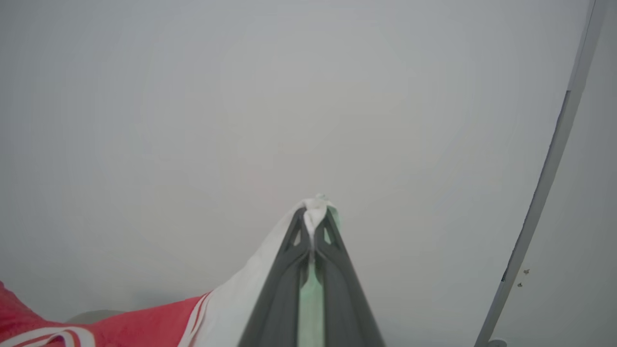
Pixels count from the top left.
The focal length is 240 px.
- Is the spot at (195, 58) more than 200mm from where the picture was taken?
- yes
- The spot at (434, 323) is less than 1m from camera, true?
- yes
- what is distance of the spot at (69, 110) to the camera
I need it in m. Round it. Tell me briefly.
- Looking through the camera, the spot at (69, 110) is about 0.51m away.
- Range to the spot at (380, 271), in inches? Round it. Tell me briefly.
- In this image, the depth of the spot at (380, 271) is roughly 19in.
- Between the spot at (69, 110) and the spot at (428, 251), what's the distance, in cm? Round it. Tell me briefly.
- The straight-line distance between the spot at (69, 110) and the spot at (428, 251) is 81cm.
